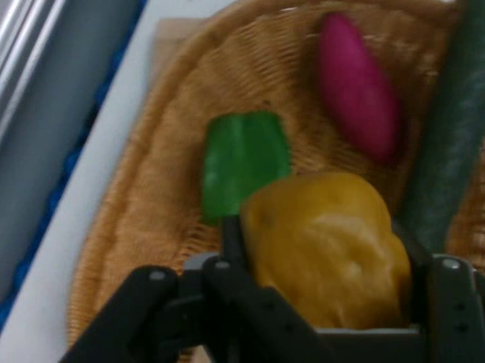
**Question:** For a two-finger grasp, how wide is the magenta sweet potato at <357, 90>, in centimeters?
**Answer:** 4.7cm

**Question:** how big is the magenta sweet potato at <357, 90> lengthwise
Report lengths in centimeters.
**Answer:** 9.9cm

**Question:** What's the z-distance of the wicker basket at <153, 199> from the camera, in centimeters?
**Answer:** 40.1cm

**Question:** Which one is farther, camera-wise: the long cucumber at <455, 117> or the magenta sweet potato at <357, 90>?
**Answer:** The magenta sweet potato

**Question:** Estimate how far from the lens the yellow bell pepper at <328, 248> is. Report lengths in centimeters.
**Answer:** 14.0cm

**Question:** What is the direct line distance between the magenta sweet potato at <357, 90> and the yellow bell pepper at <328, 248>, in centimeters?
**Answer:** 25.7cm

